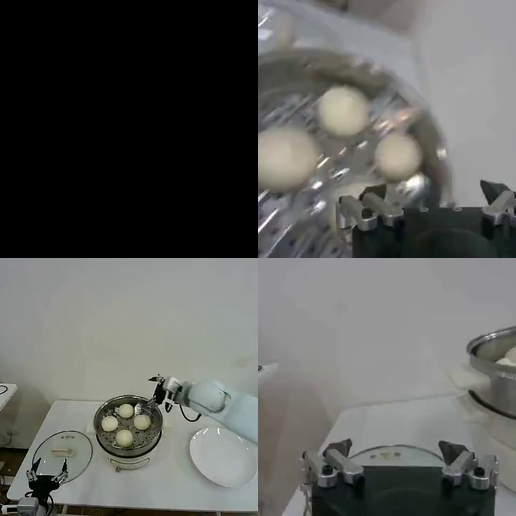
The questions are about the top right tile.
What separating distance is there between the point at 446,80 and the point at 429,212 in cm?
55.3

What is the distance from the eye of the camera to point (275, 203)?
0.286 m

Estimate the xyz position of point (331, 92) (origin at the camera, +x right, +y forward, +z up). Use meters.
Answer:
(-0.073, 0.323, 0.049)

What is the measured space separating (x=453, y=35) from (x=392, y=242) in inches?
24.86

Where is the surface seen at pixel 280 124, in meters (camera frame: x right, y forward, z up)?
(-0.140, 0.333, 0.006)

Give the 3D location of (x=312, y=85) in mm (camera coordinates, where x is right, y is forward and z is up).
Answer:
(-109, 365, 64)

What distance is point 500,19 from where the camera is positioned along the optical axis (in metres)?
0.483

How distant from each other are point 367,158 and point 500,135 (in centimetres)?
28.6

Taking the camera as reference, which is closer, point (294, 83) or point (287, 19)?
point (294, 83)

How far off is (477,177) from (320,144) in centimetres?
34.1

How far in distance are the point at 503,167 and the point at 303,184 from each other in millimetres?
361

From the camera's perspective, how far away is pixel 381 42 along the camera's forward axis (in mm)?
735

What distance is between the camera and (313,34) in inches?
24.81

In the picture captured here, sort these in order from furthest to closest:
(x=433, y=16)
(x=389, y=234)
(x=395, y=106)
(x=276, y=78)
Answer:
(x=433, y=16) > (x=395, y=106) > (x=276, y=78) > (x=389, y=234)

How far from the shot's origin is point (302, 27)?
625 mm

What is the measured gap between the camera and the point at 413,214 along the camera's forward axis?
0.133m

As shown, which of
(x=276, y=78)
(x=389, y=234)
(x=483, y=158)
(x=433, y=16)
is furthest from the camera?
(x=433, y=16)

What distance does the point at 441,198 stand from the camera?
299 millimetres

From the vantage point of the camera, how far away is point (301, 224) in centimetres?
28.5

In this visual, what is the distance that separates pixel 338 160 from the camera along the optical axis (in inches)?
13.32

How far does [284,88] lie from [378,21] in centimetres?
92.7

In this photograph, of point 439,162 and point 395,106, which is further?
point 395,106

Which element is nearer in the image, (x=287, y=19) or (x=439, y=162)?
(x=439, y=162)
